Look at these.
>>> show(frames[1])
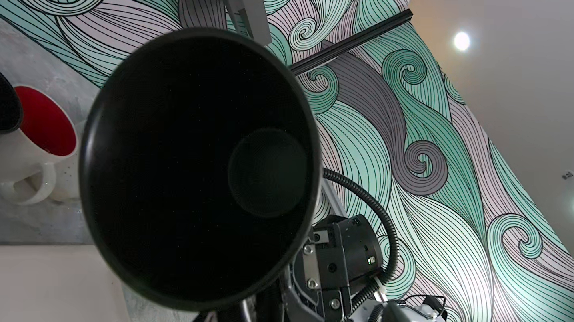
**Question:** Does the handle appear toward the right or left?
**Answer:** Left.

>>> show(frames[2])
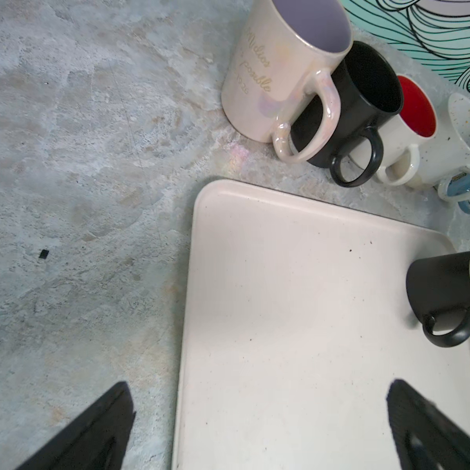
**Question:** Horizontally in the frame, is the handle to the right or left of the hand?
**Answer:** Right.

